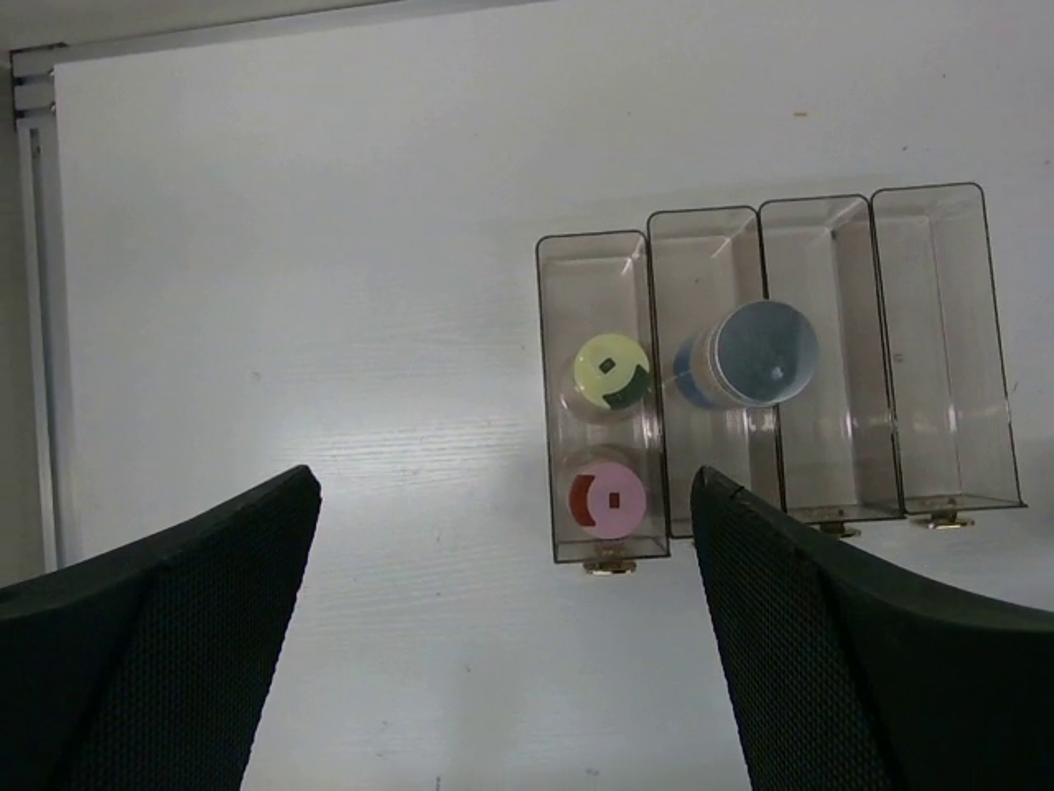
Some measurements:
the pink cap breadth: 1.9 inches.
